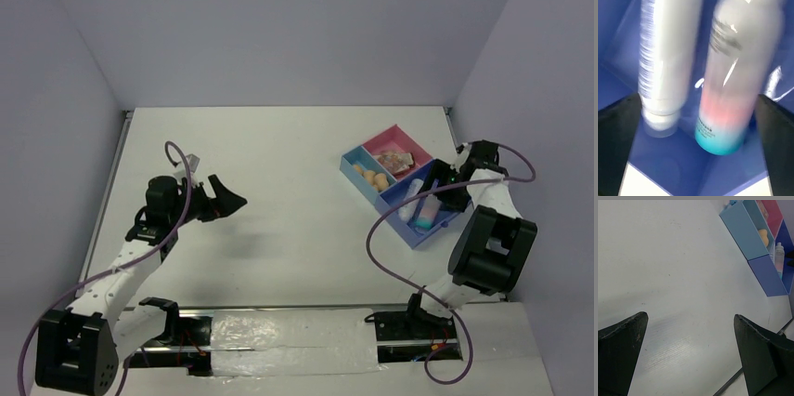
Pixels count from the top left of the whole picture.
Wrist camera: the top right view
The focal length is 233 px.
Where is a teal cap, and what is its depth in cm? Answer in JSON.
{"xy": [720, 143], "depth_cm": 18.8}
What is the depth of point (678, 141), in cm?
24.1
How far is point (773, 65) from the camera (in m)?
0.19
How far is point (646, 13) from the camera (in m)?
0.16
